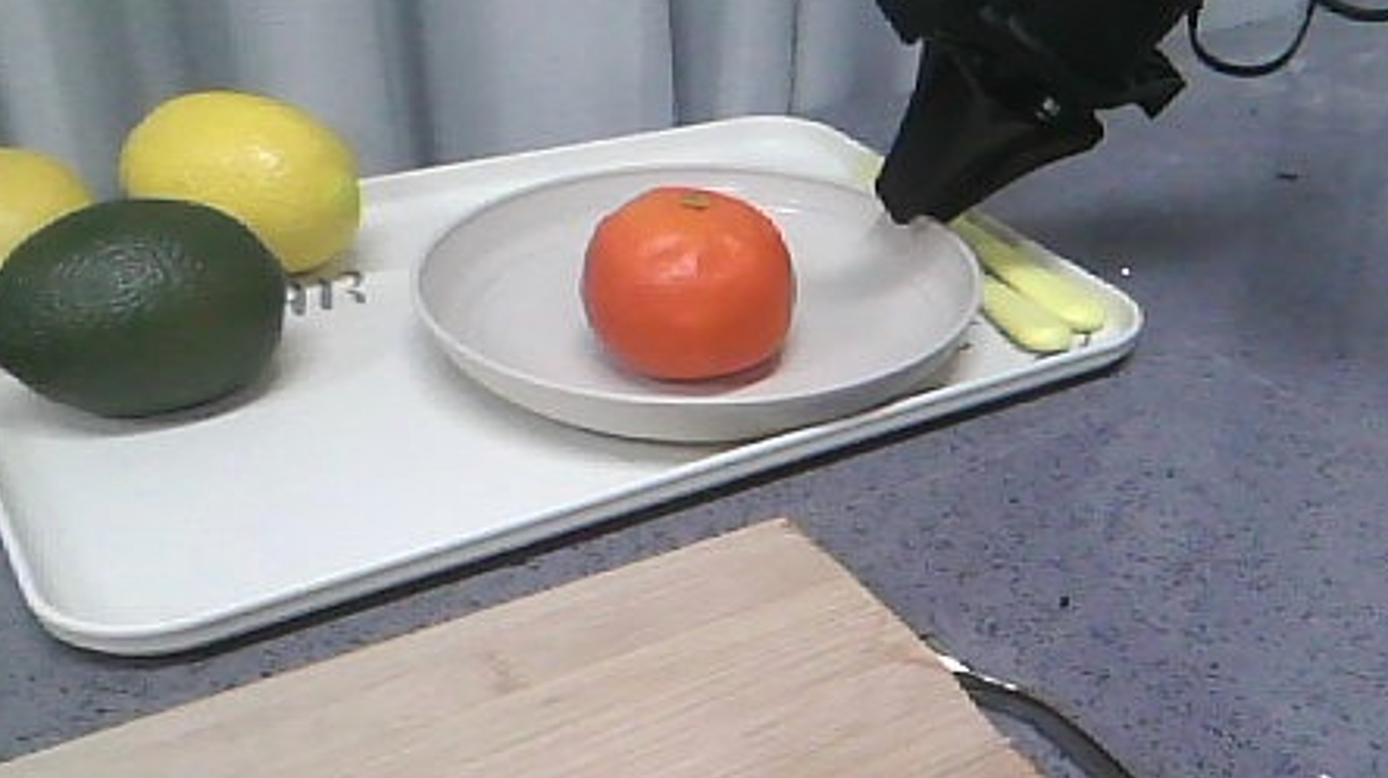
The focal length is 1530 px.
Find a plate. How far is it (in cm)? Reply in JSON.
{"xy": [886, 307], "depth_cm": 58.7}
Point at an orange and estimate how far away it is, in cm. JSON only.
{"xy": [692, 285], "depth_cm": 48.8}
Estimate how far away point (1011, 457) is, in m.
0.51
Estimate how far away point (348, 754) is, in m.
0.35
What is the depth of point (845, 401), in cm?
49.1
